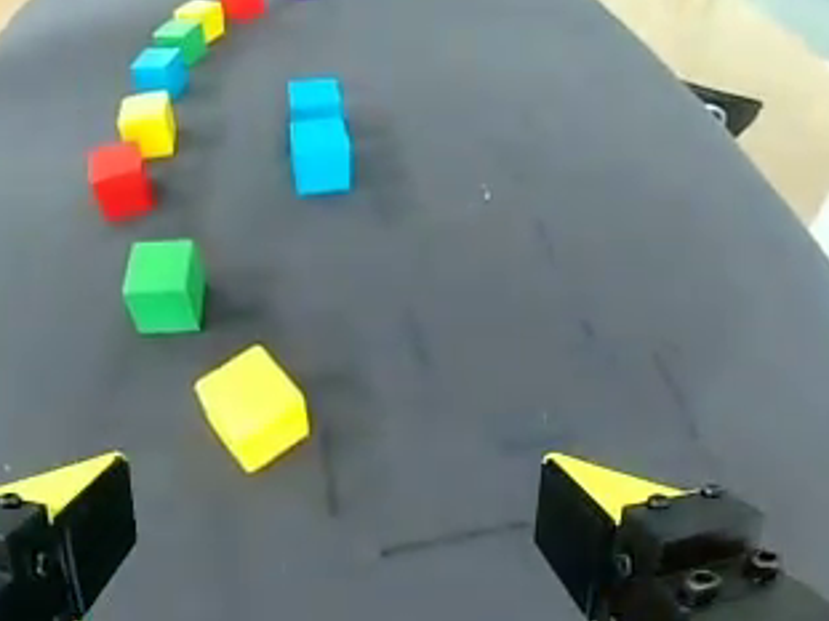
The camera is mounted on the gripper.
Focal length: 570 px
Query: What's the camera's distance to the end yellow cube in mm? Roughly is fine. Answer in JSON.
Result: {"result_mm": 190}
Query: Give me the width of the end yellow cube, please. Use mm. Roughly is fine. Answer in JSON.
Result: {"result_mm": 33}
